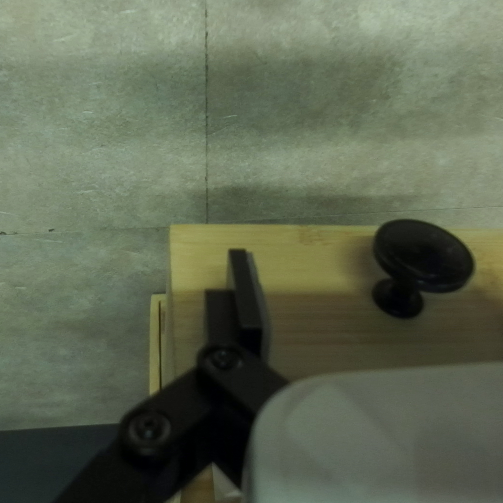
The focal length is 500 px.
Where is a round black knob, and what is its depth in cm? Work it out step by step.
Position in the image: (426, 261)
Opposite edges: (382, 268), (473, 269)
Size in pixels = sqrt((473 - 382)^2 + (269 - 268)^2) = 91 px
Real size: about 2.7 cm
Distance = focal length * real size / size in pixels = 500 * 2.7 / 91 = 14.8 cm
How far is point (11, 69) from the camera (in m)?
0.222
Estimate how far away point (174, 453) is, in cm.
9.5
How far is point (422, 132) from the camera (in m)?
0.259
